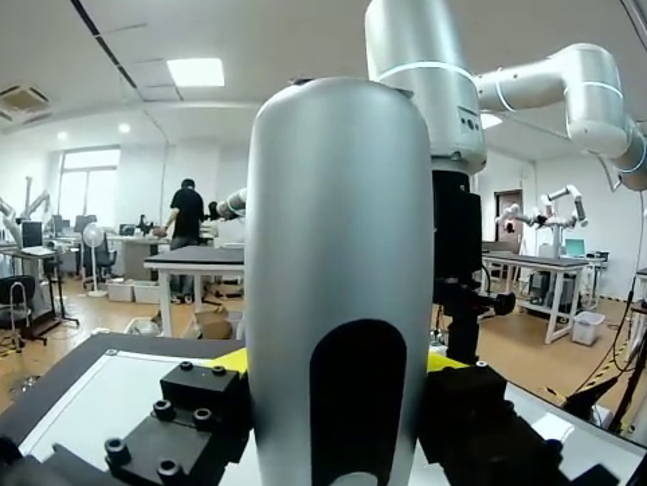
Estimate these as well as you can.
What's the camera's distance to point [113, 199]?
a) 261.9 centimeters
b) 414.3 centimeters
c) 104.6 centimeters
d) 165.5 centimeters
b) 414.3 centimeters
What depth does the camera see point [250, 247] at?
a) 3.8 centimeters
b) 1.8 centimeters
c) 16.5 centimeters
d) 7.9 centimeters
d) 7.9 centimeters
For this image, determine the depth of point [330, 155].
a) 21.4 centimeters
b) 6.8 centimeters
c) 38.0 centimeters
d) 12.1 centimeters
b) 6.8 centimeters
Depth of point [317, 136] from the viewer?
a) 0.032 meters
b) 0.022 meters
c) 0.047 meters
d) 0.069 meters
d) 0.069 meters
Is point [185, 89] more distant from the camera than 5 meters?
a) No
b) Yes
a) No
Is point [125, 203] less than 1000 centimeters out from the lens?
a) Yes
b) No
a) Yes
